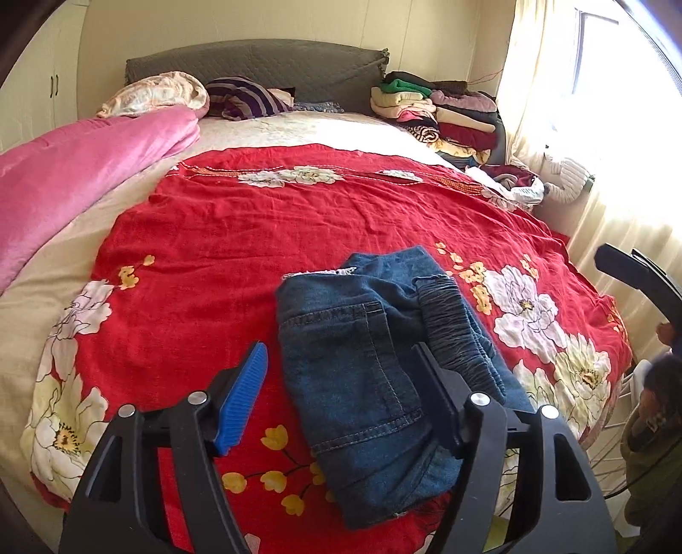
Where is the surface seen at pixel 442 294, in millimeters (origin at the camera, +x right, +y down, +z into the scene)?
(75, 10, 181)

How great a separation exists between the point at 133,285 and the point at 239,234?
0.473 ft

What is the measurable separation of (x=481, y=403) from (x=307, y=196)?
39.1 centimetres

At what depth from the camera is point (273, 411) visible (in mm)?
164

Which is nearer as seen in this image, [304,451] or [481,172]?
[304,451]

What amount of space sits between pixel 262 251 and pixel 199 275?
0.252 feet

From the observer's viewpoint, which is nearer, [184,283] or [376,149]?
[184,283]

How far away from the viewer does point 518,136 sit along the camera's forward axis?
1284 millimetres

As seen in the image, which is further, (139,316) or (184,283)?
(184,283)

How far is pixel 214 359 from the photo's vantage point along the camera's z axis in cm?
18.4

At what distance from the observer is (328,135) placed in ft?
2.897

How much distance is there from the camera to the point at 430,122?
4.744ft

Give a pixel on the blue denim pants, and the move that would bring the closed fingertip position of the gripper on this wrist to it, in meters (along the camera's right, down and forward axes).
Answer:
(367,375), offset (0.018, 0.027, 0.032)

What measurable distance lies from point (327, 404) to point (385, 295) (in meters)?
0.092

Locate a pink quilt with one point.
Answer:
(81, 171)

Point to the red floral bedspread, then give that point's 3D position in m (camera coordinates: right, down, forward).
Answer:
(239, 239), at (-0.119, -0.050, 0.294)

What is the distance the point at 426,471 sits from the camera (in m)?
0.117

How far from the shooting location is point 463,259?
0.355 metres

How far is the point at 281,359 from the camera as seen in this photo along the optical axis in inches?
6.98

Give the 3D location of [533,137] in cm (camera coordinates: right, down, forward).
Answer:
(135.6, -100.3, 124.0)
